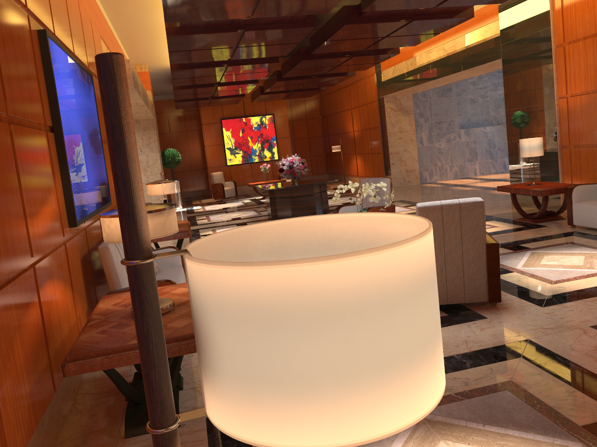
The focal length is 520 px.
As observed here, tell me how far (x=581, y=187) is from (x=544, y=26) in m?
2.93

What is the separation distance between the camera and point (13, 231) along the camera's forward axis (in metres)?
2.65

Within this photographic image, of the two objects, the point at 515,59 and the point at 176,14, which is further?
the point at 515,59

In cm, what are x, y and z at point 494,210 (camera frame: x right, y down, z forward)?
(355, 15, 936)

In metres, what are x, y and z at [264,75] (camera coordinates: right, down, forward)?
(-0.78, -2.98, 12.04)

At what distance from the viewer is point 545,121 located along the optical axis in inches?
340

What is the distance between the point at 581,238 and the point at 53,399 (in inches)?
241

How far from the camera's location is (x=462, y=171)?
16.2 meters

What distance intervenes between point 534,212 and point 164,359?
842 cm

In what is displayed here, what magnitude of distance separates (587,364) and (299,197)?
806 cm

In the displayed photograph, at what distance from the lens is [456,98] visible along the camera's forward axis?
53.4ft

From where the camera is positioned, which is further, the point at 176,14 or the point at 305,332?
the point at 176,14

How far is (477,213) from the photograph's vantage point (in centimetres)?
423

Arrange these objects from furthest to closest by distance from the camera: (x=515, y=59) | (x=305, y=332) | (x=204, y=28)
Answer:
(x=515, y=59)
(x=204, y=28)
(x=305, y=332)

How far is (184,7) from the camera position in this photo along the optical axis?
5.98 metres

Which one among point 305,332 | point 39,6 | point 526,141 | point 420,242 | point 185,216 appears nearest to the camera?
point 305,332

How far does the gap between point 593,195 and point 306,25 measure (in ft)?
15.5

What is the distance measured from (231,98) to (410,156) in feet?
19.2

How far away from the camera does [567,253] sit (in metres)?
5.88

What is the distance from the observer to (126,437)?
2.95 m

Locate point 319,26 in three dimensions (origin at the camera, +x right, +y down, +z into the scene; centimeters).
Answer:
(46, -396, 1157)

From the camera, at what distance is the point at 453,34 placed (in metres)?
11.2
